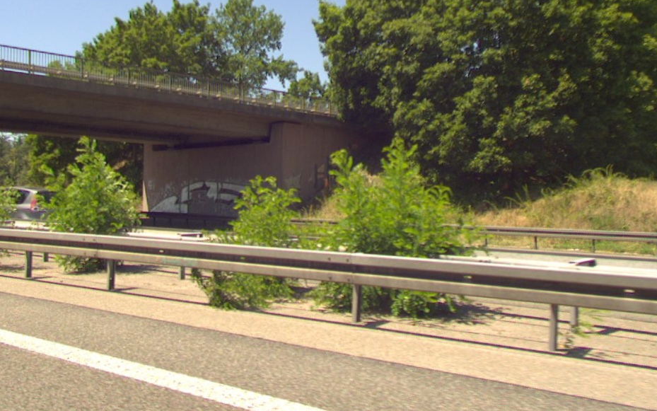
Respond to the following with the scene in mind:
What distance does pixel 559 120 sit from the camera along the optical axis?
31.4 m

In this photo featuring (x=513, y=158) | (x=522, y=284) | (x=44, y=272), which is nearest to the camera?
(x=522, y=284)

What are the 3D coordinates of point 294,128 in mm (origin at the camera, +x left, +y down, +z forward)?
(2055, -4441, 41456)

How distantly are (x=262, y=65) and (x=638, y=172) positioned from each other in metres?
31.2

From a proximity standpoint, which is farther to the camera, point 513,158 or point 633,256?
point 513,158

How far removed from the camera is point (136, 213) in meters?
12.5

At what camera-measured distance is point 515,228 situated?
2701cm

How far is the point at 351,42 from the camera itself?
40487 mm

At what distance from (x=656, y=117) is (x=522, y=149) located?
22.7 ft

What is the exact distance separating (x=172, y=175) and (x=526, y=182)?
2192 cm

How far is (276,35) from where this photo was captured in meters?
59.8

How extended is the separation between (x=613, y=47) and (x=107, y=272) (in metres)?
28.0

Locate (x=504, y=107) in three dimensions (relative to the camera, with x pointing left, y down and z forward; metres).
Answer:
(-8.64, -4.79, 35.84)

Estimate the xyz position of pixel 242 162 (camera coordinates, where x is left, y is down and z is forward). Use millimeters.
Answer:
(5276, -2538, 42266)

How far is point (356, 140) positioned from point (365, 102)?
17.9 ft

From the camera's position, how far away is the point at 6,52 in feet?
90.0

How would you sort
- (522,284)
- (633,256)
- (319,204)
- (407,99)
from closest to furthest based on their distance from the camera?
(522,284) < (633,256) < (407,99) < (319,204)

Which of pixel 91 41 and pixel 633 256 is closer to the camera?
pixel 633 256

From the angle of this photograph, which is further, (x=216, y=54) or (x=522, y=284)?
(x=216, y=54)

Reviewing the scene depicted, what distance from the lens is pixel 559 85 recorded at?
103 ft

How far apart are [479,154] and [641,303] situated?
2630 cm

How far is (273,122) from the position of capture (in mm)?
40884

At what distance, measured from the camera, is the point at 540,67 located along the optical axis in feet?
105
